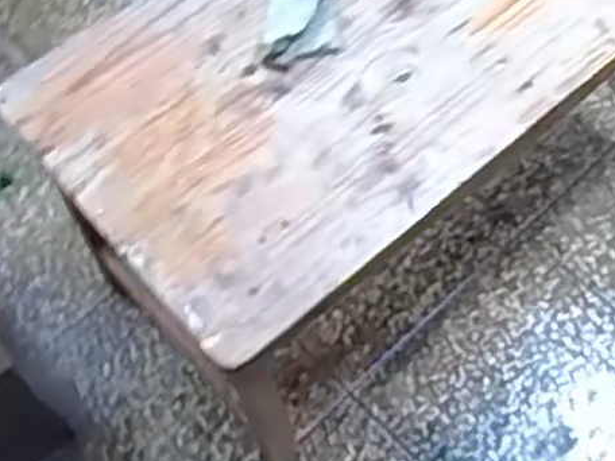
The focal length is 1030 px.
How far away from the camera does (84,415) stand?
1.603 meters

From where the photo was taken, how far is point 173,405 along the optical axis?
5.247ft

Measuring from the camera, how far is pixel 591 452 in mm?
1508

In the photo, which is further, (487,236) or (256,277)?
(487,236)

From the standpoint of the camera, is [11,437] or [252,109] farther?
[11,437]

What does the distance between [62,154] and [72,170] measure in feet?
0.105

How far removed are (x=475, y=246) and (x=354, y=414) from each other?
0.344 metres

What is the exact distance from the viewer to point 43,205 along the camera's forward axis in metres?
1.758

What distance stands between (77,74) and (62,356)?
21.96 inches

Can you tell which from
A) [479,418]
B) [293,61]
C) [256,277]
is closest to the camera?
[256,277]

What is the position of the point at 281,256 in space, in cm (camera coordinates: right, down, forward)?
(-2.9, 2.9, 114.6)

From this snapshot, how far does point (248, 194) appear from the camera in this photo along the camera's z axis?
1.176 m

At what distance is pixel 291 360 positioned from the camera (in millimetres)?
1609

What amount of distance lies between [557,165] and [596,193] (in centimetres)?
8.2

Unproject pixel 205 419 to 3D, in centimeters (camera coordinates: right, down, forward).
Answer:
(-15.6, 28.9, 159.0)

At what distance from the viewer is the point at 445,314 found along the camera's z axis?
1.624 meters

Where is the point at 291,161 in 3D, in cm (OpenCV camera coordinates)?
(-1.8, -8.1, 119.2)

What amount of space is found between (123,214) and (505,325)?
686 millimetres

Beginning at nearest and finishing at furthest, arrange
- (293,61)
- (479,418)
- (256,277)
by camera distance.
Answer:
1. (256,277)
2. (293,61)
3. (479,418)

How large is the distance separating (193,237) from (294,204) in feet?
0.396

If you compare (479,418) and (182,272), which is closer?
(182,272)

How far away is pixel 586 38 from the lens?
49.15 inches

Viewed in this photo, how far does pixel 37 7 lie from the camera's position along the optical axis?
1973mm
